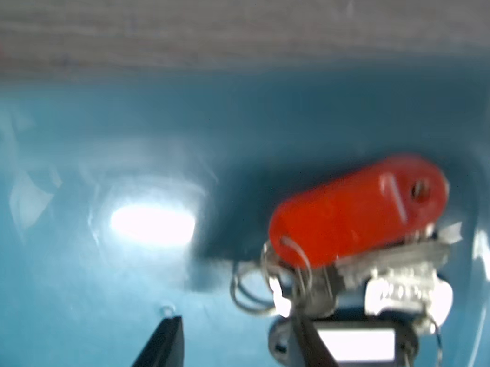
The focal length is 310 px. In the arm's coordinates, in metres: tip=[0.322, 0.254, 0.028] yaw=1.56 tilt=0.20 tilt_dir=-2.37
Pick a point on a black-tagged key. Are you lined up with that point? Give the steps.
Black-tagged key: pixel (355, 344)
Where the gripper would land: (251, 302)
Offset right in the picture ≈ 0.035 m
Offset up in the picture ≈ -0.008 m
Picture right, in the arm's axes = (cos(yaw), sin(yaw)) = (cos(1.56), sin(1.56)) = (0.011, 1.000)
Picture up, in the arm's axes = (-sin(yaw), cos(yaw)) = (-1.000, 0.011)
Move = offset right × picture right + offset up × picture up = 0.035 × (0.011, 1.000) + (-0.008) × (-1.000, 0.011) = (0.008, 0.035) m
Goal = tip + move = (0.322, 0.254) + (0.008, 0.035) = (0.330, 0.289) m
Distance to move = √(0.008² + 0.035²) = 0.036 m
Lined up (within 0.02 m)? 0.036 ≥ 0.02, so no
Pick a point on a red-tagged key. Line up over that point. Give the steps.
Red-tagged key: pixel (355, 211)
Where the gripper would land: (251, 302)
Offset right in the picture ≈ 0.030 m
Offset up in the picture ≈ 0.036 m
Picture right, in the arm's axes = (cos(yaw), sin(yaw)) = (cos(1.56), sin(1.56)) = (0.011, 1.000)
Picture up, in the arm's axes = (-sin(yaw), cos(yaw)) = (-1.000, 0.011)
Move = offset right × picture right + offset up × picture up = 0.030 × (0.011, 1.000) + 0.036 × (-1.000, 0.011) = (-0.036, 0.030) m
Goal = tip + move = (0.322, 0.254) + (-0.036, 0.030) = (0.286, 0.284) m
Distance to move = √((-0.036)² + 0.030²) = 0.047 m
Lined up before the move (within 0.02 m)? 0.047 ≥ 0.02, so no
